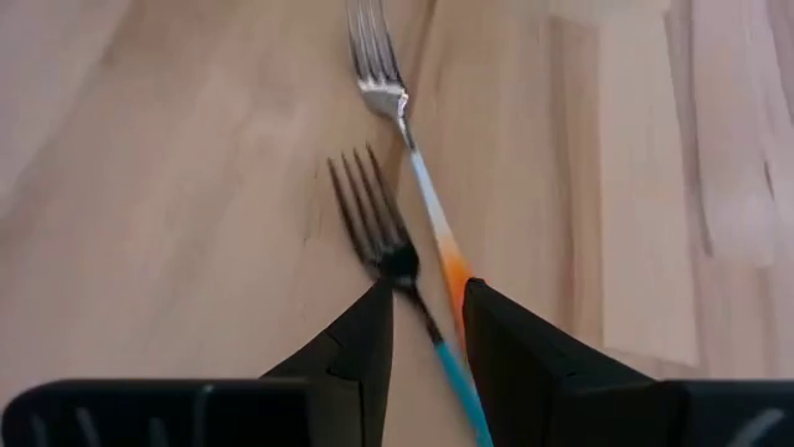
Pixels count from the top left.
Report fingertip-to-orange-handled fork at pixel (377, 75) range.
12.2 cm away.

Report fingertip-to-teal-handled fork at pixel (377, 242) range.
5.6 cm away.

